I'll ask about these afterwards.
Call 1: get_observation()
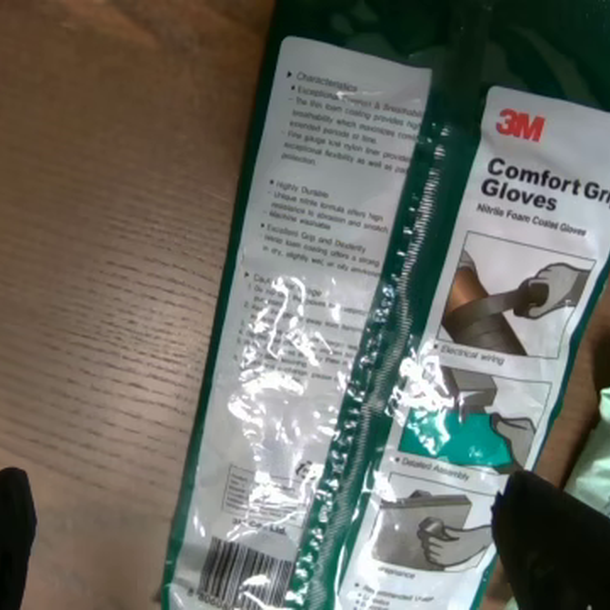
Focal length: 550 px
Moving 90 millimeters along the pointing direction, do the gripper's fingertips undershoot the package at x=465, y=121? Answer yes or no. Yes
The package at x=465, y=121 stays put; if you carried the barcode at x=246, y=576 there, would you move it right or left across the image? Right
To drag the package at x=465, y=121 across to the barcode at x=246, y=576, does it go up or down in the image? Down
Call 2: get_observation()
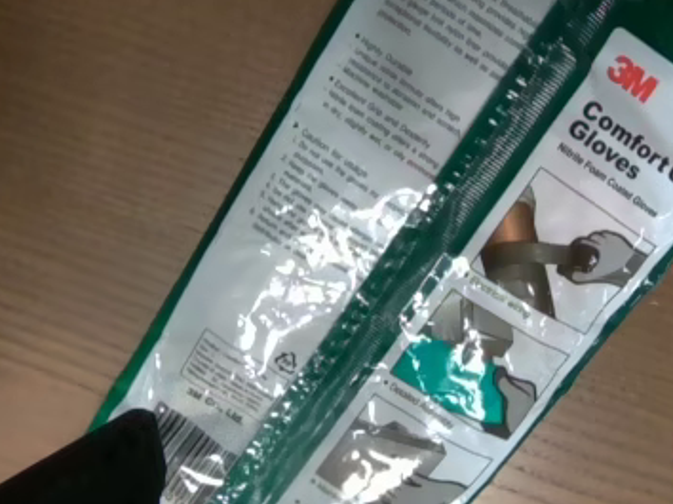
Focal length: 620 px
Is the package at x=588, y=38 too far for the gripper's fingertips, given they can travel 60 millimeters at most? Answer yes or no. Yes
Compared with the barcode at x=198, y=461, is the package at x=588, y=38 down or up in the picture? Up
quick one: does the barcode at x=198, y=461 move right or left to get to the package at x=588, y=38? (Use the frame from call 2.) Right
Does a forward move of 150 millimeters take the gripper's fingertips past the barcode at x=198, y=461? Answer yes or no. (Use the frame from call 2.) Yes
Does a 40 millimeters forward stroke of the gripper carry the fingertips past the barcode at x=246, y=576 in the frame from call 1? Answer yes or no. No
